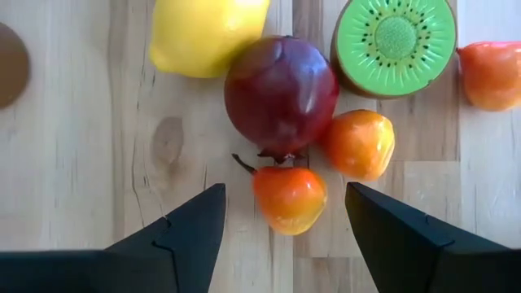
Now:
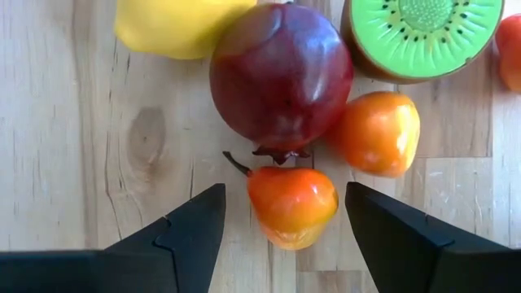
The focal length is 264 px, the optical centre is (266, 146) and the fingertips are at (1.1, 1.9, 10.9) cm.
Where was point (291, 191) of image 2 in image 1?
[289, 187]
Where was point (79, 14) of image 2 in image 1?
[114, 38]
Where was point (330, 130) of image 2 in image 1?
[320, 137]
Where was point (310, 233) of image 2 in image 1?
[305, 220]
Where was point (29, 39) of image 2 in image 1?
[72, 58]
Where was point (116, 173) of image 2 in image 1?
[141, 172]
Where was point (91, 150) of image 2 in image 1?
[121, 152]
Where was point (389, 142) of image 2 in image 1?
[368, 149]
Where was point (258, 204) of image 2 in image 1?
[261, 198]
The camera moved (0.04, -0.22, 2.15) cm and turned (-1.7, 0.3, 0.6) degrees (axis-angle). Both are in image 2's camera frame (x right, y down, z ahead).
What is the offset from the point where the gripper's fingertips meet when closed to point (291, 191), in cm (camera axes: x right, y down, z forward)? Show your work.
Match in image 1: (289, 187)
Lens distortion: small, but the shift is too small to rely on once the turn is undone
Depth ≈ 9.0 cm
Right of the camera = (x - centre x) * depth / focal length = (291 - 266) * 9.0 / 264 = 0.9 cm
Down from the camera = (y - centre y) * depth / focal length = (191 - 146) * 9.0 / 264 = 1.5 cm
Offset = (right, down, depth) - fingertips = (0.9, 1.5, 9.0) - (1.1, 1.9, 10.9) = (-0.2, -0.4, -1.9) cm
Between the fingers? yes
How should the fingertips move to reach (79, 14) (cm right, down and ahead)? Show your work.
Match in image 1: (114, 38)
Lens distortion: small
Without the rotation = (114, 38) rotated by (1.7, -0.3, -0.6) degrees = (109, 30)
Parallax in x = 109 - 79 = 30 px
Pixels from centre = 109 - 266 = -157 px
Depth = (focal length * move right - pixels from centre * move ahead) / parallax = (264 * 0.04 - (-157) * 2.15) / 30 = (10.56 - (-337.55)) / 30 = 348.11 / 30 = 11.6 cm
Right of the camera = (x - centre x) * depth / focal length = (79 - 266) * 11.6 / 264 = -8.2 cm
Down from the camera = (y - centre y) * depth / focal length = (14 - 146) * 11.6 / 264 = -5.8 cm
Offset = (right, down, depth) - fingertips = (-8.2, -5.8, 11.6) - (1.1, 1.9, 10.9) = (-9.3, -7.7, 0.7) cm
Between the fingers? no
